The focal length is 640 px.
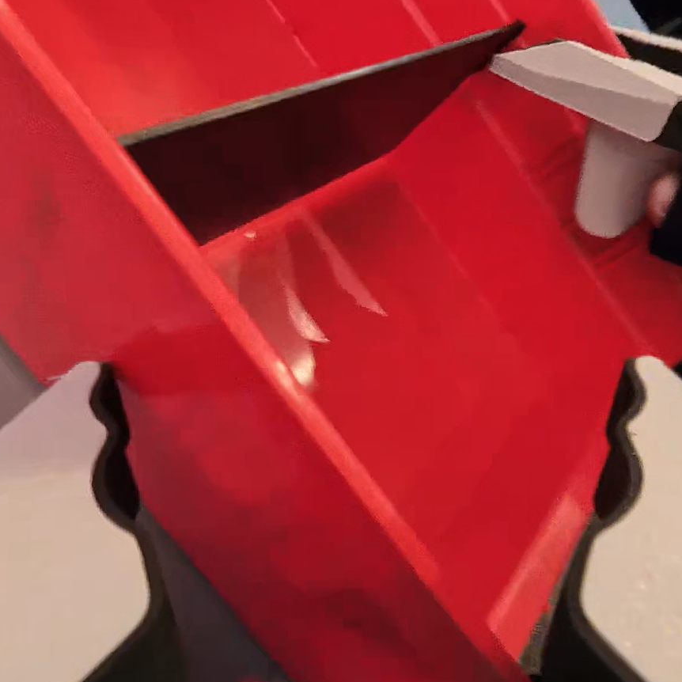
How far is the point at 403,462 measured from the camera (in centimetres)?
23.6

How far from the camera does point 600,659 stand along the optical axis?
62 millimetres

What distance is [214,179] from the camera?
16.6 centimetres

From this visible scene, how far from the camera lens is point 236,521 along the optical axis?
0.449ft

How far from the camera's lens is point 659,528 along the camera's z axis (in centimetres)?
7.8

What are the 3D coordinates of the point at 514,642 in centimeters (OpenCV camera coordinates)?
(4.8, 8.3, 16.3)

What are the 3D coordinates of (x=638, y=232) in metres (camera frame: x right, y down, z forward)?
(0.119, -0.040, 0.253)

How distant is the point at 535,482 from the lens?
234mm

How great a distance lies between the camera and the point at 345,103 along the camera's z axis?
183mm

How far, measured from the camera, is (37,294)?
0.139 meters

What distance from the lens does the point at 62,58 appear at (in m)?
0.225

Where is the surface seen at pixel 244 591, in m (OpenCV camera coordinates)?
(-0.024, 0.066, 0.159)
